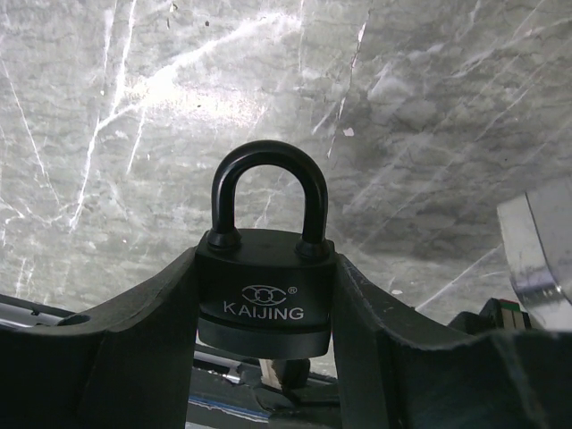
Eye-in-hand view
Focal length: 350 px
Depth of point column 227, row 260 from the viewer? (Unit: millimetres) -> around 126 millimetres
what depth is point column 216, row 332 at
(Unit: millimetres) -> around 136 millimetres
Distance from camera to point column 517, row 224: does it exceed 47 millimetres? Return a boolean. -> true
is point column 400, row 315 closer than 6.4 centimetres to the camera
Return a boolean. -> false
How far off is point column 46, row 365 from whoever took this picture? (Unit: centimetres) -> around 4.9 centimetres
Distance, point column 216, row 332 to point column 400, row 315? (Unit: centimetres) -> around 7.9 centimetres
